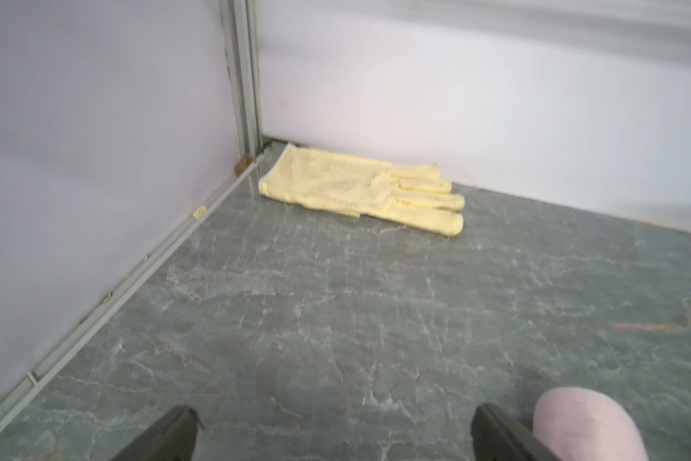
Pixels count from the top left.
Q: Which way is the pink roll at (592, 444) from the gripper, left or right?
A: The answer is right.
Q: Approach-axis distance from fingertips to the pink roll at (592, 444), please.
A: Around 2.7 centimetres forward.
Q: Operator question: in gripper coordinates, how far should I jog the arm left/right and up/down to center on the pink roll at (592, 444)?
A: It's 13.3 centimetres right and 5.7 centimetres down.
